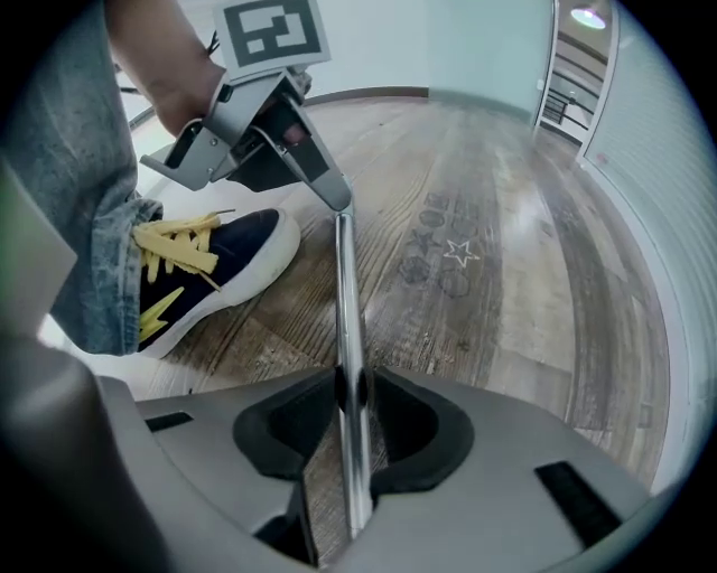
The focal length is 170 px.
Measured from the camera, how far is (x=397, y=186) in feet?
0.74

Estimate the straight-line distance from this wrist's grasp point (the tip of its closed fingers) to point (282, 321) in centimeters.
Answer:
7.1

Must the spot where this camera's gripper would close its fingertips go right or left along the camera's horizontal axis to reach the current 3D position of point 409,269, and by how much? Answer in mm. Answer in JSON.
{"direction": "right", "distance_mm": 57}

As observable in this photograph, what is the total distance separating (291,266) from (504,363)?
0.705 ft

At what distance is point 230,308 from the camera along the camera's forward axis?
0.521ft

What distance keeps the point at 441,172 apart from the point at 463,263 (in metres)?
0.19

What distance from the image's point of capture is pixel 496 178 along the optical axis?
215mm

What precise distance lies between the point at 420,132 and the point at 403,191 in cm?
34.1

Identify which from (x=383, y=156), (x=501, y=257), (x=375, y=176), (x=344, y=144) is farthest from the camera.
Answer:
(x=344, y=144)

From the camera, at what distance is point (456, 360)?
0.11 m

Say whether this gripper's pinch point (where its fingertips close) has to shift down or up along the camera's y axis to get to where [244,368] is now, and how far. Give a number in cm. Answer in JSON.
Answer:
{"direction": "down", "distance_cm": 2.1}

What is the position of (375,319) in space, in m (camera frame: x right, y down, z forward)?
(0.016, 0.029, 0.135)

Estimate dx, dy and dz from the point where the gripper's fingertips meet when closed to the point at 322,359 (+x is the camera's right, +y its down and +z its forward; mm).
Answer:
(-21, 9, 25)

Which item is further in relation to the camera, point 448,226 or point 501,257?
point 448,226

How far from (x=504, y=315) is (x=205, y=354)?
28.8 centimetres

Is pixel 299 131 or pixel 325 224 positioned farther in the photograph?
pixel 325 224

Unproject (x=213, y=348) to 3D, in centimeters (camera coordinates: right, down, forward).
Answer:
(-14.5, 6.6, 13.7)

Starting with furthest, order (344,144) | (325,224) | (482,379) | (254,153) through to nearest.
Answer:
(344,144) → (325,224) → (254,153) → (482,379)

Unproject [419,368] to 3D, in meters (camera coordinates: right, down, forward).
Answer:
(0.046, 0.061, 0.111)

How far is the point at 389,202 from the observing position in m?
0.21

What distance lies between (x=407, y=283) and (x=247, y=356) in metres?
0.16

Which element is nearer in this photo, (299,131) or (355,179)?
(299,131)

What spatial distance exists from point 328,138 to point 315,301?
0.54 meters

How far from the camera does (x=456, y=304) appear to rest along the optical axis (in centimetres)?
13.0

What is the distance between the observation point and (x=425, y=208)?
0.634ft

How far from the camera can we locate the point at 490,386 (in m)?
0.09

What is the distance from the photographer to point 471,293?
0.433 ft
